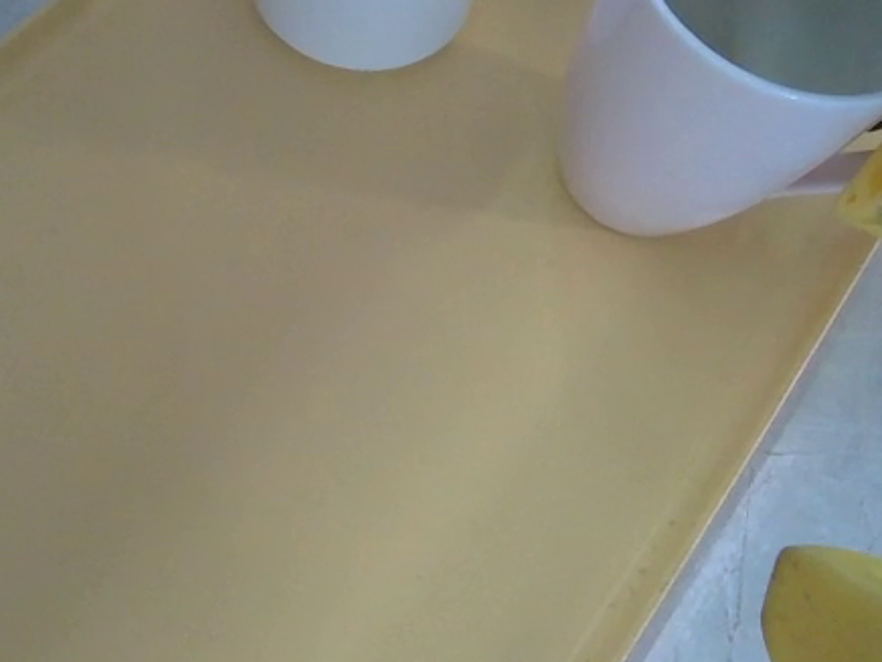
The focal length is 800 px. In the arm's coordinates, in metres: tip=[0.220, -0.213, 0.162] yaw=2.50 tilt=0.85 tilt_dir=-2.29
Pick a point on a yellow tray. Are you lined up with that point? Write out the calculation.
Yellow tray: pixel (229, 416)
Where the gripper would land, going straight down: (321, 610)
Error right in the image ≈ -0.028 m
Error up in the image ≈ 0.055 m
Image right, in the arm's axes = (cos(yaw), sin(yaw)) = (cos(2.50), sin(2.50)) = (-0.801, 0.598)
Image up, in the arm's axes = (-sin(yaw), cos(yaw)) = (-0.598, -0.801)
Move = error right · image right + error up · image up = -0.028 · (-0.801, 0.598) + 0.055 · (-0.598, -0.801) = (-0.010, -0.061) m
Goal = tip + move = (0.220, -0.213) + (-0.010, -0.061) = (0.210, -0.274) m
Length of the move = √((-0.010)² + (-0.061)²) = 0.062 m
Lined up (within 0.02 m)? 0.062 ≥ 0.02, so no
